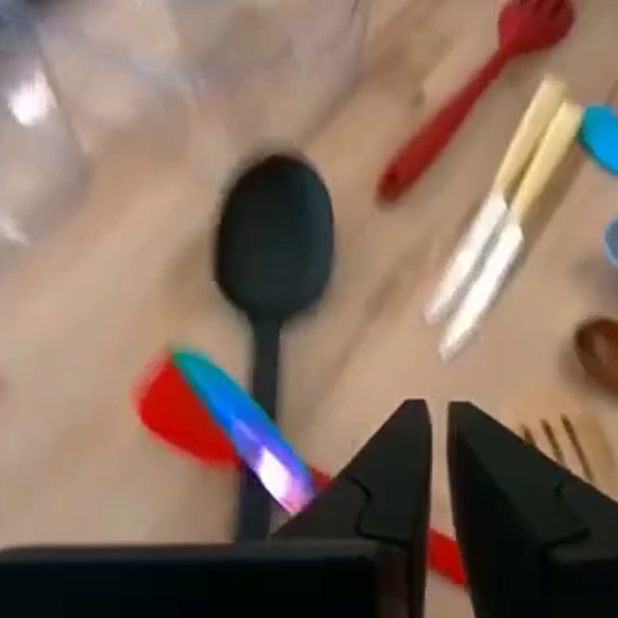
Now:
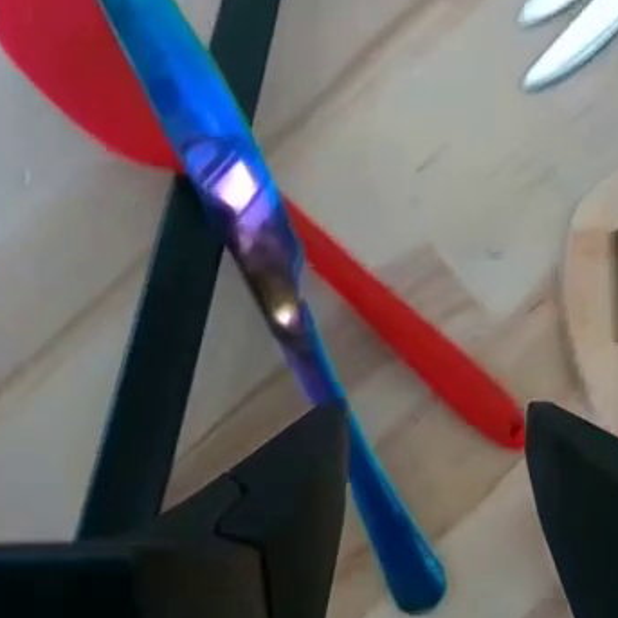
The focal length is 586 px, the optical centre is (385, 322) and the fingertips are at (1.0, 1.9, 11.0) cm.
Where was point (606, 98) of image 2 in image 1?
[492, 353]
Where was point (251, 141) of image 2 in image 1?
[283, 434]
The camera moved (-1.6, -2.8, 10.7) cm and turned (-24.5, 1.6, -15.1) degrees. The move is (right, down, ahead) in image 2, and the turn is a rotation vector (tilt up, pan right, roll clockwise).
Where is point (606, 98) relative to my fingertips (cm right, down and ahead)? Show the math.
In image 1: (492, 353)
Lens distortion: small
With the camera's turn undone = (492, 353) rotated by (24.5, -1.6, 15.1) degrees = (503, 123)
Disparity in x = 503 - 606 = -103 px
Pixels from centre = 503 - 385 = 118 px
Depth = (focal length * move right - pixels from centre * move ahead) / disparity = (586 * (-1.6) - 118 * 10.7) / (-103) = (-937.6 - 1262.6) / (-103) = -2200.2 / (-103) = 21.4 cm
Right of the camera = (x - centre x) * depth / focal length = (606 - 385) * 21.4 / 586 = 8.1 cm
Down from the camera = (y - centre y) * depth / focal length = (98 - 322) * 21.4 / 586 = -8.2 cm
From the fingertips = (right, down, depth) - fingertips = (8.1, -8.2, 21.4) - (1.0, 1.9, 11.0) = (7.1, -10.1, 10.4) cm
Would closing now pinch that exact spot? no
